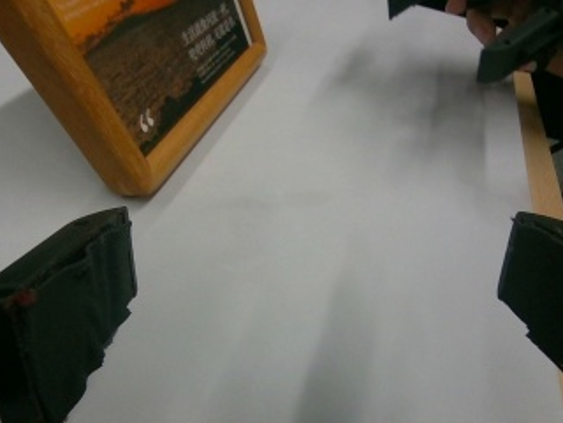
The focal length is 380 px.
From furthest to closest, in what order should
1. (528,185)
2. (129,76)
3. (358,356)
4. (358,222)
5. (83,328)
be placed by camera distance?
1. (528,185)
2. (358,222)
3. (129,76)
4. (358,356)
5. (83,328)

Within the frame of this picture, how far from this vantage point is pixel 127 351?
5.48 inches

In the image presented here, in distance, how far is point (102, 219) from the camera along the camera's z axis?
0.083 metres

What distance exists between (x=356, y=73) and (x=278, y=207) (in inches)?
6.47

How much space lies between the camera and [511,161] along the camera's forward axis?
0.254 meters

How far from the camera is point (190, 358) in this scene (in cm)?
14.1

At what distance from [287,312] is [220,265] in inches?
1.43

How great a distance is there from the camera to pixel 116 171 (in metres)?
0.169

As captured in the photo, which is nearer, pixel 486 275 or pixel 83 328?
pixel 83 328

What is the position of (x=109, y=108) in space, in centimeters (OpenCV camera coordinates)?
(-7.1, -4.2, 15.6)

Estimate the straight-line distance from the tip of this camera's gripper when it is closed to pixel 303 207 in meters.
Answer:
0.087

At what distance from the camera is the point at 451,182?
0.230 meters

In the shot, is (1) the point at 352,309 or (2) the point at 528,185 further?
(2) the point at 528,185

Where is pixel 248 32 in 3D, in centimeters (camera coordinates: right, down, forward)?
(-2.3, -12.5, 26.7)

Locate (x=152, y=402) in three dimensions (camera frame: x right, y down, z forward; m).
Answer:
(-0.044, 0.065, 0.129)

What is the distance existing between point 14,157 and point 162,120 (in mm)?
81

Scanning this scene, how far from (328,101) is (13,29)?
0.190 metres

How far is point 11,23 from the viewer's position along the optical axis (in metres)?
0.129

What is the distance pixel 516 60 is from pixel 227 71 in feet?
0.535

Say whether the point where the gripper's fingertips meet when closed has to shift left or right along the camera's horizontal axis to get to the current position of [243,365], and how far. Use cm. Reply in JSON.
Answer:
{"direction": "left", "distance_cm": 2.4}

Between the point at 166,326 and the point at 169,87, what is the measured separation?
0.118 meters

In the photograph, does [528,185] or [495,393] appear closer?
[495,393]

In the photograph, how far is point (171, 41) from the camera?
0.645 feet

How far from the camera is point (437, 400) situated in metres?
0.142

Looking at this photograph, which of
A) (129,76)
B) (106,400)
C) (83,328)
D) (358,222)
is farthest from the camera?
(358,222)

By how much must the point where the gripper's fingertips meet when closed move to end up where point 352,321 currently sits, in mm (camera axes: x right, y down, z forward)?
(20, 39, 46)

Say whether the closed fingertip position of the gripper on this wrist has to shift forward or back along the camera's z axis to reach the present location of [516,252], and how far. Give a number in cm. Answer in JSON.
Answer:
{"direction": "back", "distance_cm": 3.4}
